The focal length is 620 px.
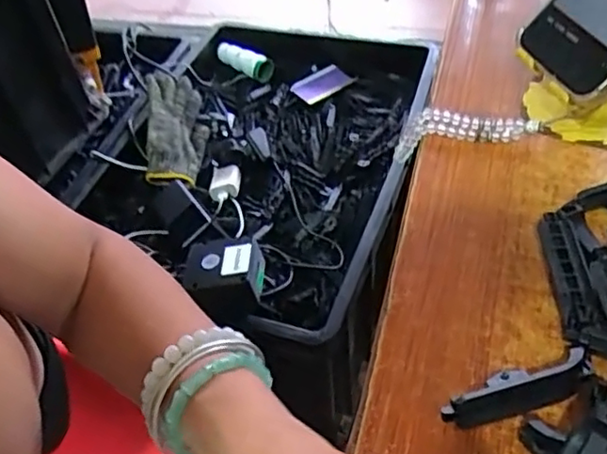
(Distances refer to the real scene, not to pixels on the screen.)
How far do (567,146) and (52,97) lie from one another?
0.71 meters

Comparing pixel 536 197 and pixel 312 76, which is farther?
pixel 312 76

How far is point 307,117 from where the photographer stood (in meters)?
1.00

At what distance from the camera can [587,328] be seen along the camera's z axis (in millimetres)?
302

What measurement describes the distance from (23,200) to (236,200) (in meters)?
0.58

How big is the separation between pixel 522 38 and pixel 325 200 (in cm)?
47.7

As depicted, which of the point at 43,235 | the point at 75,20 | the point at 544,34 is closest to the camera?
the point at 43,235

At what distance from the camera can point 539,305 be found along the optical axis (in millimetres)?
333

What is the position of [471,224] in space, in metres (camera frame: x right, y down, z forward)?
(0.102, -0.002, 0.375)

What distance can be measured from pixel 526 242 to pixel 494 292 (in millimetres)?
42

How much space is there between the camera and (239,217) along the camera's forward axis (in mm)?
864

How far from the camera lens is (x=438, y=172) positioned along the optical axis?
40.8 centimetres

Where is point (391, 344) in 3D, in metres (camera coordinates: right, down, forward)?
(0.047, 0.062, 0.329)

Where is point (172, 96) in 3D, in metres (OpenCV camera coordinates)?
(-0.200, -0.200, 0.946)

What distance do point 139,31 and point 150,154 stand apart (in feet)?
1.31

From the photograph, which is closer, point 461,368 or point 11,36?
point 461,368

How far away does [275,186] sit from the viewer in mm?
902

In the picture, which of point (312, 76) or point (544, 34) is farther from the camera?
point (312, 76)

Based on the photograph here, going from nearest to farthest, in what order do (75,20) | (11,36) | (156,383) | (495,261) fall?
(156,383) → (495,261) → (11,36) → (75,20)

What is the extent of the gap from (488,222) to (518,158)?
6.2 centimetres

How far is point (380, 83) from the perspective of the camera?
103.9cm

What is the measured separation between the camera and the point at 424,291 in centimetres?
34.5

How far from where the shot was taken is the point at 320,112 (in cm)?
100.3
